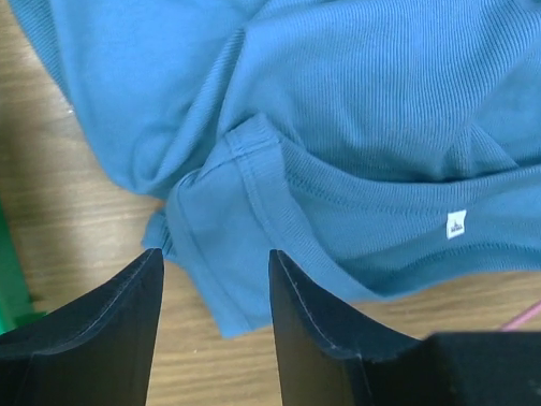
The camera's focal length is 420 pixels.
Query: If the hand sits mid-frame, which side of it, right or left, has less room to spare because of the small white tag near (456, 218)? Answer in JSON.
Result: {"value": "right"}
Query: Sliding the camera sideways to centre the small white tag near (456, 218), which way should it move, left or right? Answer in JSON.
Result: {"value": "right"}
Query: Which way should the bright blue garment near (355, 109) be pushed to move it toward the middle of the photo, left or right? Answer in JSON.
Result: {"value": "left"}
